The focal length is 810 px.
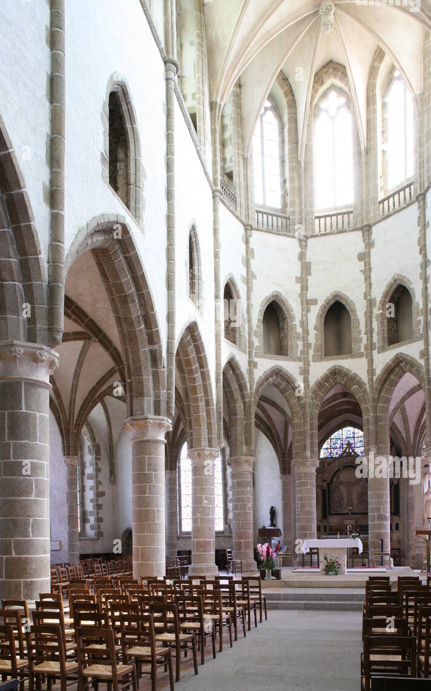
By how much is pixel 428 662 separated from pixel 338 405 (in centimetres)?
2660

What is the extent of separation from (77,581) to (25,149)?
8286 mm

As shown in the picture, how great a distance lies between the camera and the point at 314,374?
27.0 m

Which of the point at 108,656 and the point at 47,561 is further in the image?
the point at 47,561

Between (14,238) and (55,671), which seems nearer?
(55,671)

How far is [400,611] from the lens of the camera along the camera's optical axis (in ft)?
27.6

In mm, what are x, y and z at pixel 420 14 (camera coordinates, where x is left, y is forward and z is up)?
(-5648, 22223, 9142)

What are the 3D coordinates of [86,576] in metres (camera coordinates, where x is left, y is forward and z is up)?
(3.27, 20.57, -5.89)

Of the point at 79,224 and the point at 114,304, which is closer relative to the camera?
the point at 79,224

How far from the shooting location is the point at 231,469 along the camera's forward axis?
25.4 m

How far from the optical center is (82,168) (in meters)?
12.1

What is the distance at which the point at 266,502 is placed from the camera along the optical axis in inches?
1350

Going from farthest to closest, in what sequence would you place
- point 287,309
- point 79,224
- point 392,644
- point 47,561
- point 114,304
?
point 287,309, point 114,304, point 79,224, point 47,561, point 392,644

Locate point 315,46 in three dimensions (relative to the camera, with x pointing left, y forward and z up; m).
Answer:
(-3.36, 27.06, 10.06)

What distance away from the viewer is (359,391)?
86.4ft

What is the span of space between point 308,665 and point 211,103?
698 inches

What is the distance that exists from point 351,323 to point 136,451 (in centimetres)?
1269

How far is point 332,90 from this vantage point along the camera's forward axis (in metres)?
28.7

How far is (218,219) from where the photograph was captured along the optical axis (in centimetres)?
2336

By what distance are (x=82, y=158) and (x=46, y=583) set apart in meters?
6.15

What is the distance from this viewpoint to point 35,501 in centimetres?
980

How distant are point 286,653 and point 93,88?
897cm

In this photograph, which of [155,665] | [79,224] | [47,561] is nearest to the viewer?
[155,665]
